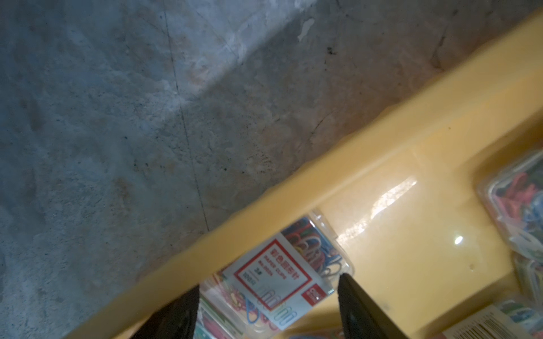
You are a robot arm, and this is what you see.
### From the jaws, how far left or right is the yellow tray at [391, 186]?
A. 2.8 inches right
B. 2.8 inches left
A. 2.8 inches right

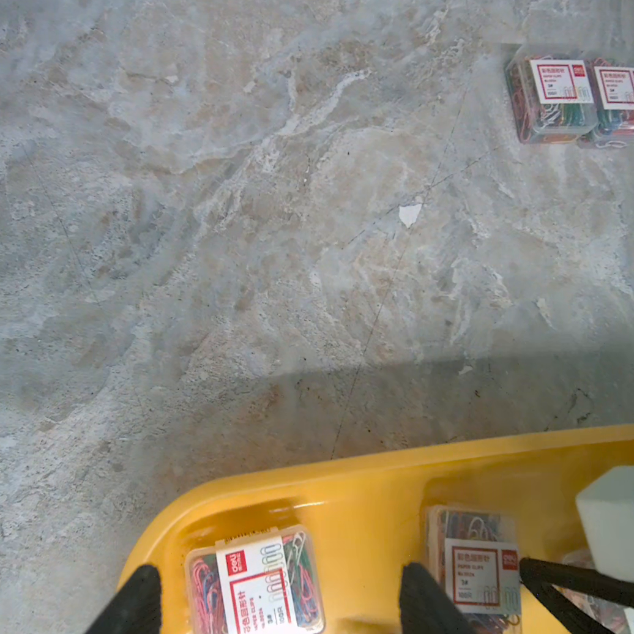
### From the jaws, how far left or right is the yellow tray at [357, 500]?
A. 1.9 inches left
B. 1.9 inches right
B. 1.9 inches right

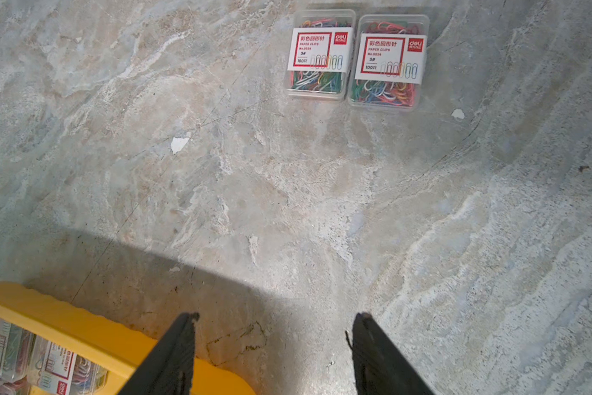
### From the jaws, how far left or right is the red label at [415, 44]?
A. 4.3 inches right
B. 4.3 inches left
A. 4.3 inches right

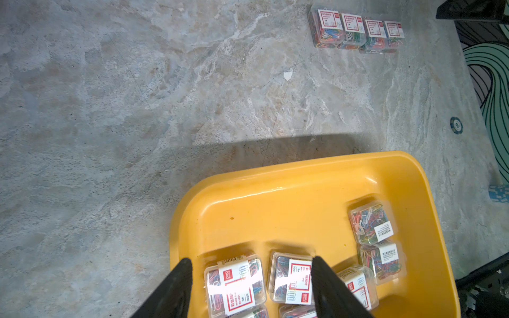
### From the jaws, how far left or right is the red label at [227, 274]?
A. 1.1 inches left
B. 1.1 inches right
A. 1.1 inches left

